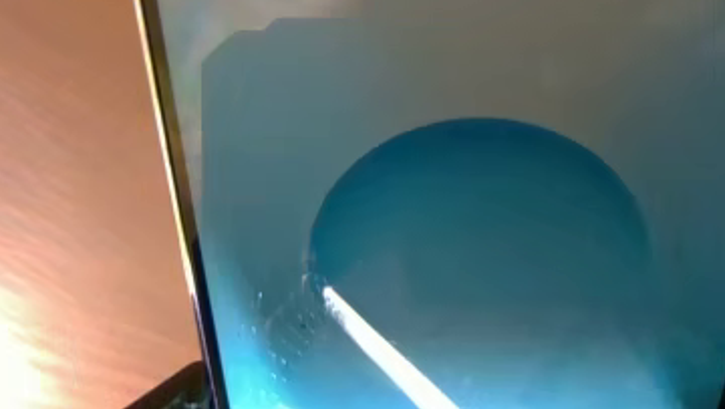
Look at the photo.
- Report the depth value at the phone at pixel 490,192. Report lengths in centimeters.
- Approximately 7.4 cm.
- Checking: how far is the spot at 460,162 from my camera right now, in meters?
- Approximately 0.072 m.
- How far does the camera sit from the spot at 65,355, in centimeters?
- Approximately 26.4 cm.
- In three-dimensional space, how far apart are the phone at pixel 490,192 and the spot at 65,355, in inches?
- Approximately 9.2 in.
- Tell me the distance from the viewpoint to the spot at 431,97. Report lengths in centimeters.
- Approximately 6.9 cm.
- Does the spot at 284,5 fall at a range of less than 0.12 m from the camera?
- Yes.
